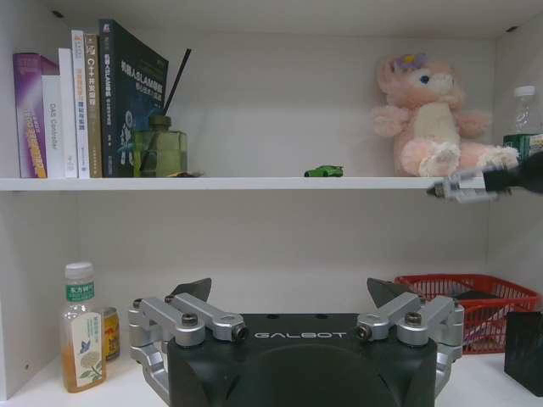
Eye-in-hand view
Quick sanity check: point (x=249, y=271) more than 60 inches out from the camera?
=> no
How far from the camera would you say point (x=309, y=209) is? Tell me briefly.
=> 30.7 inches or so.
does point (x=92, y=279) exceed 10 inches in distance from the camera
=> yes
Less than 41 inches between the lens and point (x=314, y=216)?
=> yes
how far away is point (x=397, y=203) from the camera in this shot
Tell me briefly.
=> About 31.2 inches from the camera.
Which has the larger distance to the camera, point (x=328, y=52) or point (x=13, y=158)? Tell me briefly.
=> The farther one is point (x=328, y=52).
